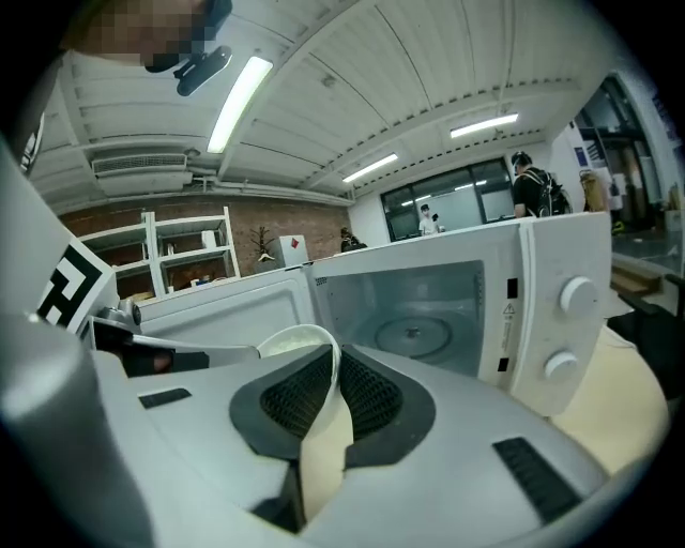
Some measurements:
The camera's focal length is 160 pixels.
Question: Seen from the camera, which is farther off, the spot at pixel (202, 264) or the bowl at (291, 344)? Format: JSON
Answer: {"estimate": "spot at pixel (202, 264)"}

Question: So how far away from us is the spot at pixel (278, 163) in this picture, in inches? A rough figure will do. Format: JSON
Answer: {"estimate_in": 100}

Question: Distance, the spot at pixel (203, 253) to the bowl at (291, 344), in inches? A rough figure will do. Format: JSON
Answer: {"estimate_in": 89}

Question: Work out how far the spot at pixel (438, 242) is from the camera's viewpoint. [inches] A rough figure will do. Format: JSON
Answer: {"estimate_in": 7}

Question: closer one? the spot at pixel (208, 250) / the spot at pixel (452, 314)
Format: JSON
Answer: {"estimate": "spot at pixel (452, 314)"}

Question: Along the optical axis, what's the offset from the spot at pixel (250, 343) to the spot at pixel (203, 253), in inches? A rough figure will do. Format: JSON
Answer: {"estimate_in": 55}

Question: What's the distance between the spot at pixel (208, 250) and the spot at pixel (250, 343), in inches? A rough figure will do. Format: JSON
Answer: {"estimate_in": 84}

